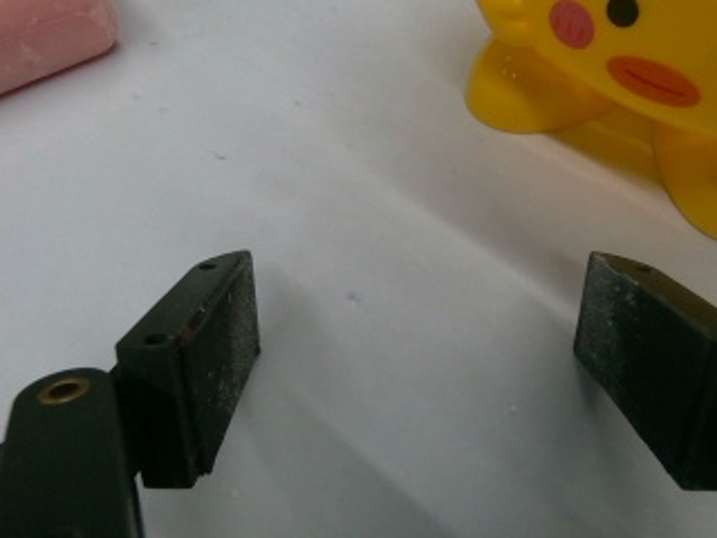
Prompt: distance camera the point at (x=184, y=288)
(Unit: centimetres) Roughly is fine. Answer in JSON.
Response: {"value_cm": 8}

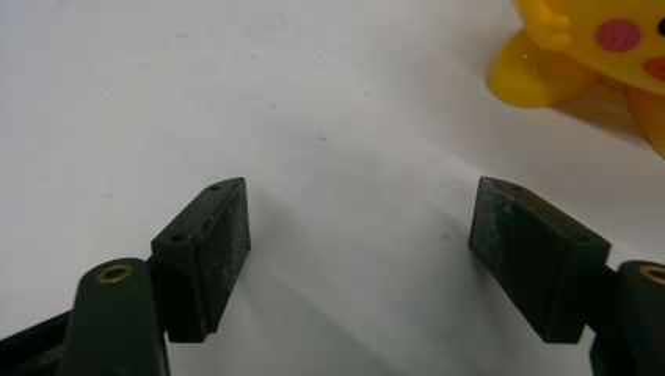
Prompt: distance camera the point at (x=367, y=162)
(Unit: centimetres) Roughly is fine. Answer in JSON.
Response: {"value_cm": 12}

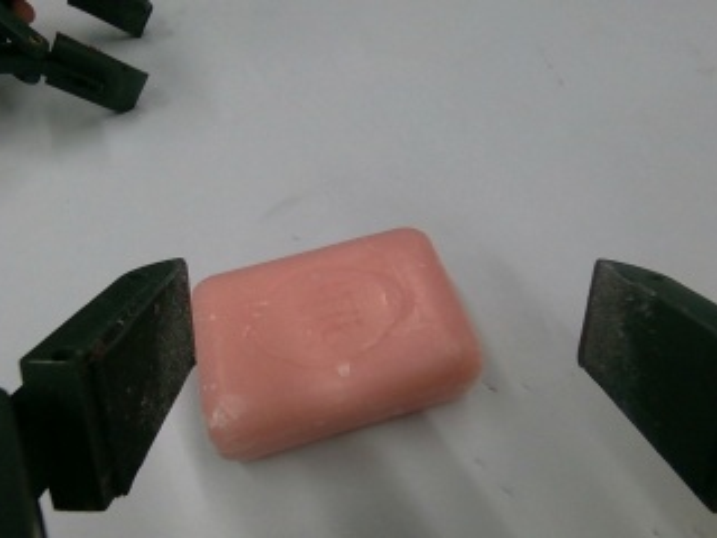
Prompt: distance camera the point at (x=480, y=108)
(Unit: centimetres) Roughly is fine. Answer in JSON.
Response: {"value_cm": 23}

